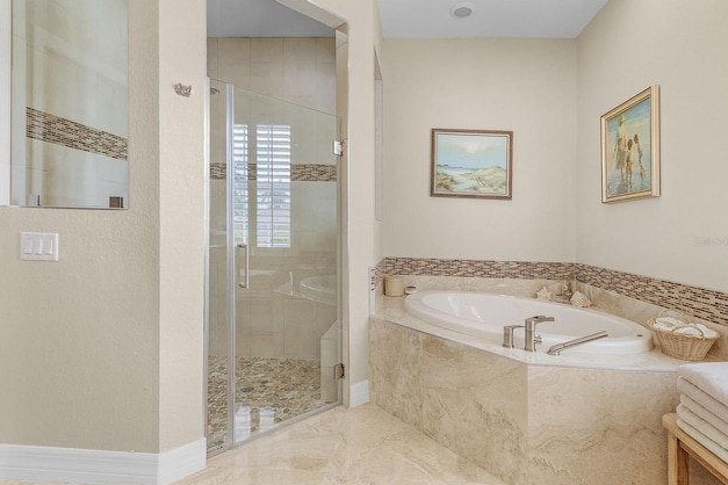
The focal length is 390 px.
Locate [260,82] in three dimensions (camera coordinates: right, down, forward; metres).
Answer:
(-0.86, -1.33, 3.27)

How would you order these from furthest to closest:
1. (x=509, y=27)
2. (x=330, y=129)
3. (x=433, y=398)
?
(x=509, y=27) > (x=330, y=129) > (x=433, y=398)

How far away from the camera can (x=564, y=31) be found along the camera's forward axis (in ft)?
9.97

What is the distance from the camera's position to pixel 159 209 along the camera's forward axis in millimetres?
1681

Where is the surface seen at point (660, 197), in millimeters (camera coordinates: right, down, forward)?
(1632, -247, 2167)

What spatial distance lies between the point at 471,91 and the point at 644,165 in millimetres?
1416

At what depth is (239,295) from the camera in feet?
6.68

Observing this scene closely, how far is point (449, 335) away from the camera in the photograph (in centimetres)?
201

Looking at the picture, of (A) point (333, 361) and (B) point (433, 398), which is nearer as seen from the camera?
(B) point (433, 398)

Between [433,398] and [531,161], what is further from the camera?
[531,161]

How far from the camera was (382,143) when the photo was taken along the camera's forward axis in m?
3.24

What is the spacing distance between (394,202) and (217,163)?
1666mm

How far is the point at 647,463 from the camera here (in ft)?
5.12

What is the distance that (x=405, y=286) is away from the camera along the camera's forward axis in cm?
326

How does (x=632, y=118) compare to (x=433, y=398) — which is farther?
(x=632, y=118)

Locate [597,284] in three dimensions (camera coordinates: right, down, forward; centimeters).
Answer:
(166, 30, 281)

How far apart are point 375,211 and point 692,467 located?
2.13 metres

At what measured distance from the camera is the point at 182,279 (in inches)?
69.0

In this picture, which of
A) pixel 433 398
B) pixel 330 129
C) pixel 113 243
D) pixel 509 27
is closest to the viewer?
pixel 113 243

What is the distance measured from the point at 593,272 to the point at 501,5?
2.01 meters

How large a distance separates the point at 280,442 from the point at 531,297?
2180 millimetres

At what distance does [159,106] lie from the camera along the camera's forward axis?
167 centimetres

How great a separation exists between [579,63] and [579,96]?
264 millimetres
